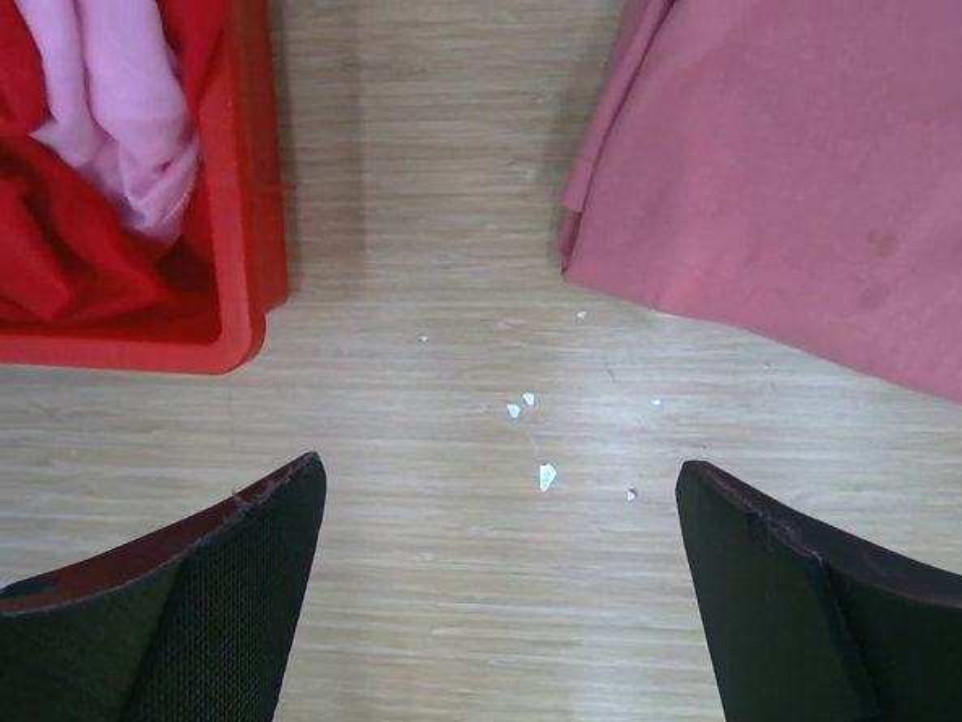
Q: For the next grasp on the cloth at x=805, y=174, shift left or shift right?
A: right
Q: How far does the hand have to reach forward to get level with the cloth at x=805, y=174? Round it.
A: 18 cm
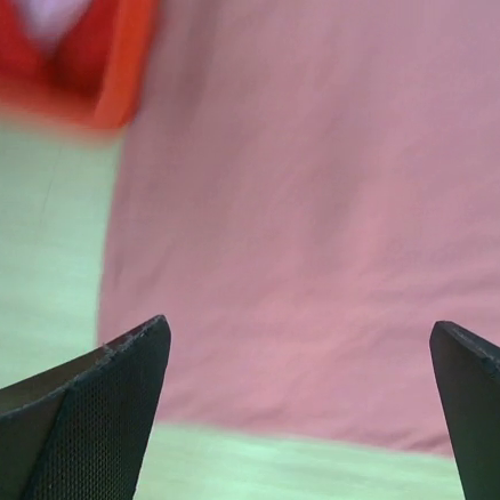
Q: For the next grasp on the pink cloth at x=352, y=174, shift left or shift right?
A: right
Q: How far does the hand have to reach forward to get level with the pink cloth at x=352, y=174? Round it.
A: 17 cm
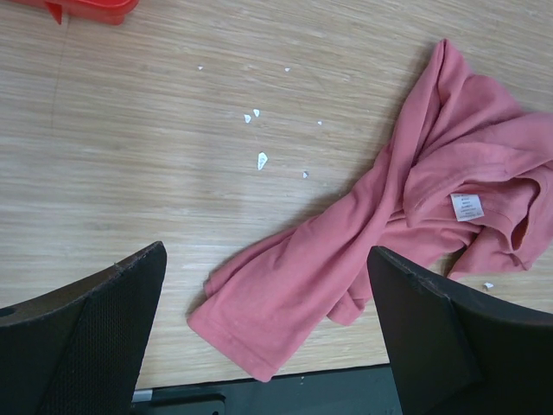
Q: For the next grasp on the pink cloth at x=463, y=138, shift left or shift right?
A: right
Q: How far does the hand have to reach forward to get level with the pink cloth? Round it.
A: 19 cm
